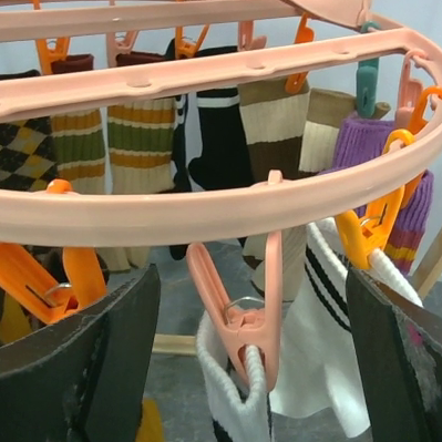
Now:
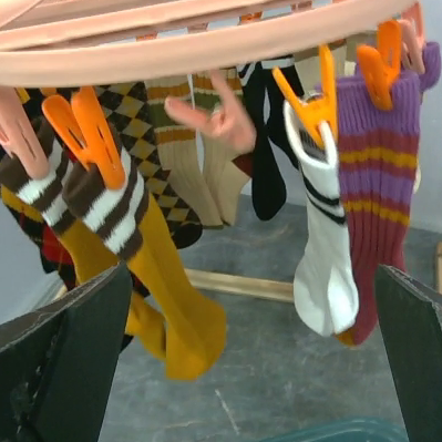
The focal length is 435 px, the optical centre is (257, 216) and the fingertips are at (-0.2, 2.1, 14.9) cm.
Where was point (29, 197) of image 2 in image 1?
out of view
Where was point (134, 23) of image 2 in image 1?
[110, 92]
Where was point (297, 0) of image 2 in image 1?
[302, 69]
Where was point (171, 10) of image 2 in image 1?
[157, 74]
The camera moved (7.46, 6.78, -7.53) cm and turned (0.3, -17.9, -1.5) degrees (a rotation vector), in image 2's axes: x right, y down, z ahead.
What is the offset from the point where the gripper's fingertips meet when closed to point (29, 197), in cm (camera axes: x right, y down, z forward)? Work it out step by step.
Match in image 1: out of view, so can't triangulate
Depth by eye ≈ 27.3 cm
Right of the camera ≈ -14.5 cm
Down from the camera ≈ -1.2 cm
From the fingertips = (right, down, depth) - fingertips = (-14.5, -1.2, 27.3) - (-0.2, 2.1, 14.9) = (-14.3, -3.3, 12.4) cm
If I closed now, would that point be between the fingertips? no
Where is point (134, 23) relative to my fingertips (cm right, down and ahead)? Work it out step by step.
Match in image 1: (110, 92)
Lens distortion: small
Corrected for the turn = (110, 92) rotated by (-0.3, 17.9, 1.5) degrees = (254, 99)
Parallax in x = 254 - 134 = 120 px
Pixels from centre = 254 - 257 = -3 px
Depth = (focal length · move right - pixels from centre · move ahead) / parallax = (435 · 7.46 - (-3) · (-7.53)) / 120 = (3245.1 - 22.59) / 120 = 3222.51 / 120 = 26.9 cm
Right of the camera ≈ -7.7 cm
Down from the camera ≈ -12.1 cm
From the fingertips = (right, down, depth) - fingertips = (-7.7, -12.1, 26.9) - (-0.2, 2.1, 14.9) = (-7.5, -14.2, 12.0) cm
If I closed now, would that point be between the fingertips? no
